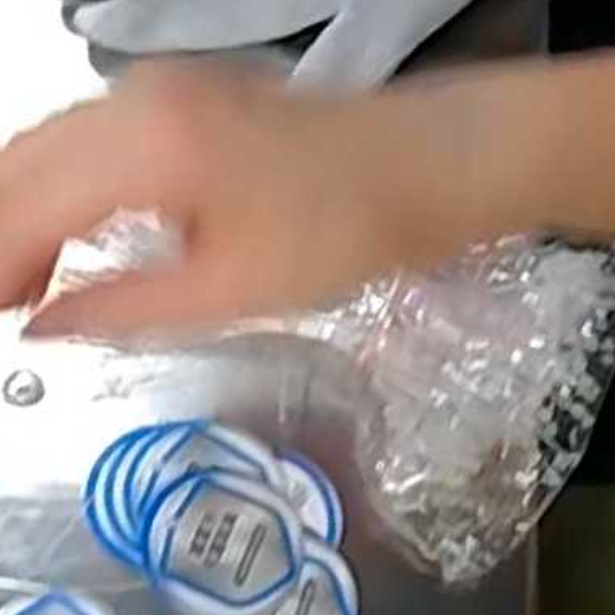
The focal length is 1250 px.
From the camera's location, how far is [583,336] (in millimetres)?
432

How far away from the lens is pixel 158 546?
40.0cm

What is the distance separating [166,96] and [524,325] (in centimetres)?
18.3

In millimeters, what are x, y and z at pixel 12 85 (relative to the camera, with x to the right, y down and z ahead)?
(-117, -89, 513)

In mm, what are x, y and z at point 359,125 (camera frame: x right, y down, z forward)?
(12, -43, 295)

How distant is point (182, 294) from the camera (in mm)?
312

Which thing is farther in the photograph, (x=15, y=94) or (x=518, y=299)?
(x=15, y=94)

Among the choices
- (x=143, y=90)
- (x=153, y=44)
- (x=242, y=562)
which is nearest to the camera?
(x=143, y=90)

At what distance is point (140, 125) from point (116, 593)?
7.05 inches

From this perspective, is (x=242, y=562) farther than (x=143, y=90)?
Yes

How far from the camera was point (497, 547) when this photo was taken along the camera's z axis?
410 millimetres

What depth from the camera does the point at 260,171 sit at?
287mm

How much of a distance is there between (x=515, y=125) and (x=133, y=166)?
0.09m

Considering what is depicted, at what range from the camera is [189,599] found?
397 millimetres

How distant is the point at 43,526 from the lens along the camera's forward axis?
1.379 feet

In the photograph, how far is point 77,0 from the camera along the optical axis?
1.686ft

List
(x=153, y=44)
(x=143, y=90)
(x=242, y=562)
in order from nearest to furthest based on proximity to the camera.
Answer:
(x=143, y=90), (x=242, y=562), (x=153, y=44)

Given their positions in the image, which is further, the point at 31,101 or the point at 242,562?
the point at 31,101

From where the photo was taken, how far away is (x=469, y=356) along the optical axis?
0.42 meters

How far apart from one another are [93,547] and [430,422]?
4.67 inches

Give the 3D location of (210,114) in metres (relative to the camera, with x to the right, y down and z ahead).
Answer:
(-0.022, -0.044, 0.288)

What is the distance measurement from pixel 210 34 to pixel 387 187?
0.22 meters
